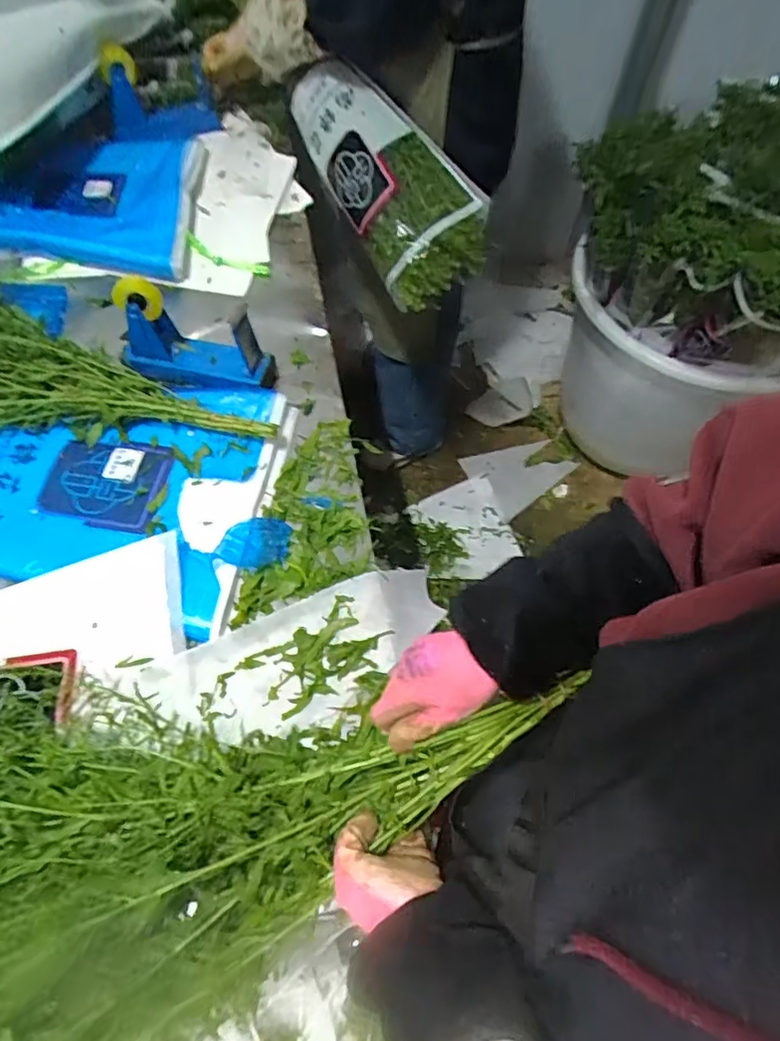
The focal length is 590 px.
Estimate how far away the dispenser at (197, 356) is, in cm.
77.3
